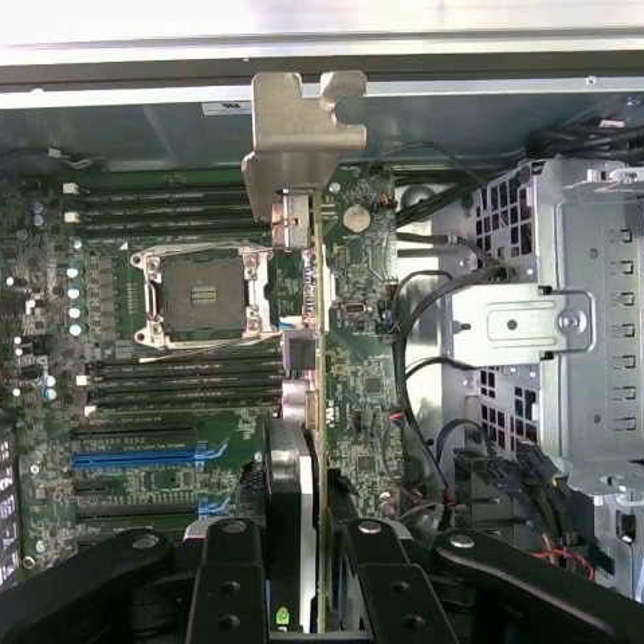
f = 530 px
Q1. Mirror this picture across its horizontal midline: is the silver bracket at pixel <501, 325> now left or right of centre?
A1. right

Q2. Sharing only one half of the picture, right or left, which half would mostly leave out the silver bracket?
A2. left

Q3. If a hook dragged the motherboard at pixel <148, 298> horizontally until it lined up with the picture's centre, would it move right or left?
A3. right

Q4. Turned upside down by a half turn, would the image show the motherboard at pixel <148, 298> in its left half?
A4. no

